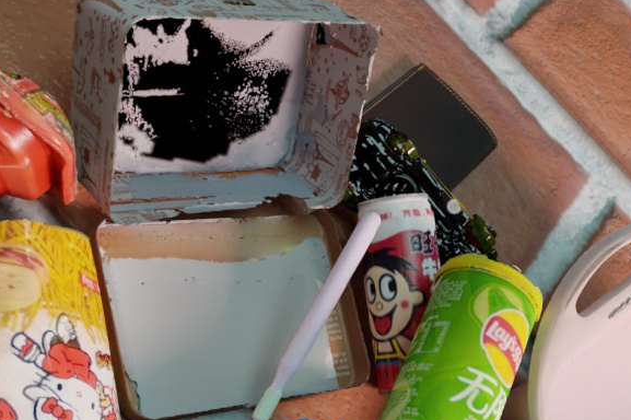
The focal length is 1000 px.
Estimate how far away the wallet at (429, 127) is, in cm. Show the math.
Opposite edges: (384, 88), (472, 172)
Physical span ≈ 9.6 cm
Apparent span = sqrt((472 - 384)^2 + (172 - 88)^2) = 122 px
Depth = focal length * physical span / apparent span = 1000 * 9.6 / 122 = 78.7 cm
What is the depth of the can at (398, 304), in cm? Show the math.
Opposite edges: (368, 199), (388, 390)
Physical span ≈ 13.2 cm
Apparent span = sqrt((388 - 368)^2 + (390 - 199)^2) = 192 px
Depth = focal length * physical span / apparent span = 1000 * 13.2 / 192 = 68.8 cm
